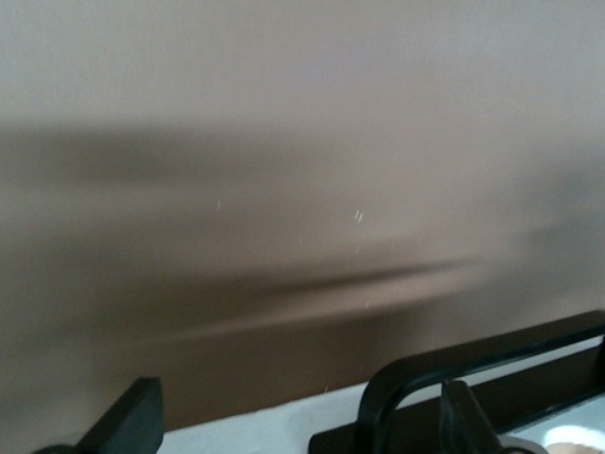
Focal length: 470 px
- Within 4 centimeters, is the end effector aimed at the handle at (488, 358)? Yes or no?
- no
